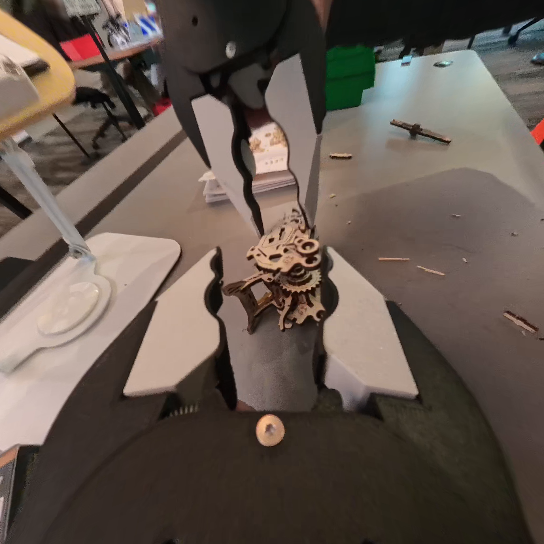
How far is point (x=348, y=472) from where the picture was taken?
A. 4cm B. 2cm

A

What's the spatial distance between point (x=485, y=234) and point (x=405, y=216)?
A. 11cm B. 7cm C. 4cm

B

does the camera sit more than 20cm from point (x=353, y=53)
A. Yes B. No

A

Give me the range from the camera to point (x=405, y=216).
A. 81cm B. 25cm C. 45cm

B

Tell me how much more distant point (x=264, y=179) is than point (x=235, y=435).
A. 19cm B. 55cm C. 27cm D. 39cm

C

